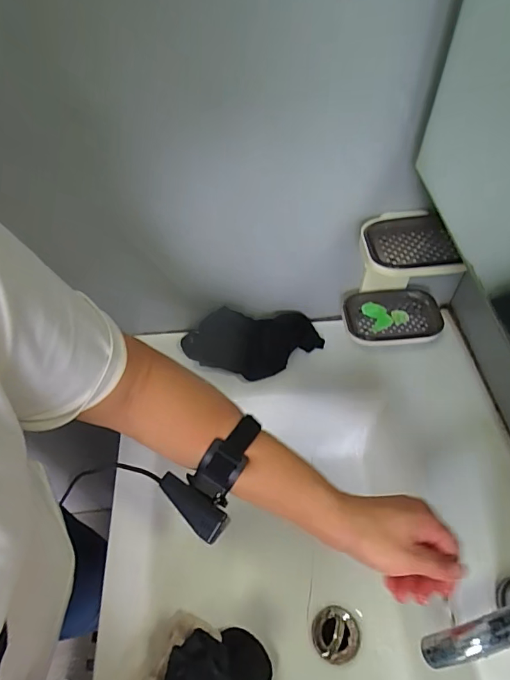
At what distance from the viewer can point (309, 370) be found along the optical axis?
64.4 cm

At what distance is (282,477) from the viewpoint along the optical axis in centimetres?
37.4

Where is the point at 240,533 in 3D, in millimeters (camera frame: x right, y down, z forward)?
(-21, 279, 638)

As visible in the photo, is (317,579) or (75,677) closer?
(317,579)

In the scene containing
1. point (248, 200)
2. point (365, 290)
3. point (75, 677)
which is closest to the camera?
point (248, 200)

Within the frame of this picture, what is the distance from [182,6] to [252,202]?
0.280m

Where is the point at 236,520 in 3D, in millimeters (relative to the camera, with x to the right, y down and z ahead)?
(-28, 264, 644)

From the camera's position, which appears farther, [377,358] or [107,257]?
[377,358]

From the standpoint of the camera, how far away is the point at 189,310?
641 millimetres

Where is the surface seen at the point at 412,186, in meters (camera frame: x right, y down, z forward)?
(0.205, -0.200, 0.576)

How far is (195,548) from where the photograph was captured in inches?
24.73

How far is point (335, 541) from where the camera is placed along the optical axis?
360mm

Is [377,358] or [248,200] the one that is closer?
[248,200]

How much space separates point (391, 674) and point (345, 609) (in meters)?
0.083

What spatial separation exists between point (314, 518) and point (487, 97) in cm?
43.4

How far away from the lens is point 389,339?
0.586m

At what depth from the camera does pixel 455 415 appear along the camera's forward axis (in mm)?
591

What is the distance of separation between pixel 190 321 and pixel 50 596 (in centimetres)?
37.9

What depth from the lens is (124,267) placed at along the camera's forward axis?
1.928ft

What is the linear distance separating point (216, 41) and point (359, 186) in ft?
0.749

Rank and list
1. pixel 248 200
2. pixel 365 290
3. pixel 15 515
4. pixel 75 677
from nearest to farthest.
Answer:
pixel 15 515
pixel 248 200
pixel 365 290
pixel 75 677

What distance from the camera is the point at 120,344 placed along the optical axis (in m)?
0.356

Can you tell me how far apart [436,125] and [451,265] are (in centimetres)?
14.1
